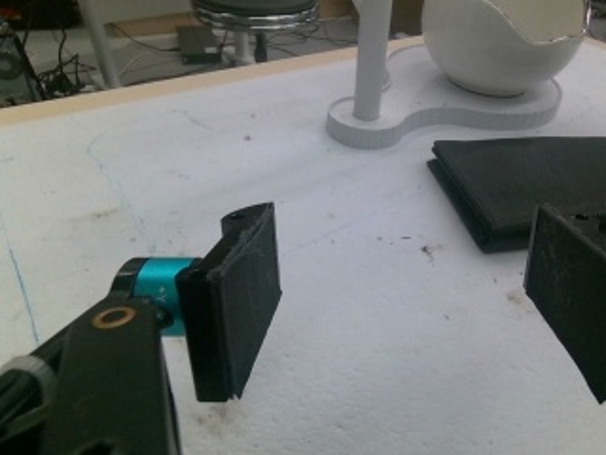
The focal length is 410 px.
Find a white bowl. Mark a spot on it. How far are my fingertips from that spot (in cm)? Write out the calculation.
Where the fingertips would meet: at (404, 250), depth ≈ 11.2 cm
White bowl: at (502, 42), depth ≈ 30.5 cm
Forward = object depth − fingertip depth = 30.5 − 11.2 = 19.3 cm
Right of the fingertips ≈ 9.2 cm
Down from the fingertips ≈ -14.4 cm
Straight-line distance = √(forward² + right² + down²) = √(19.3² + 9.2² + (-14.4)²) = 25.8 cm
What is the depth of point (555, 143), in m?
0.30
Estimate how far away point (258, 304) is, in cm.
9.3
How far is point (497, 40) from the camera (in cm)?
30.5
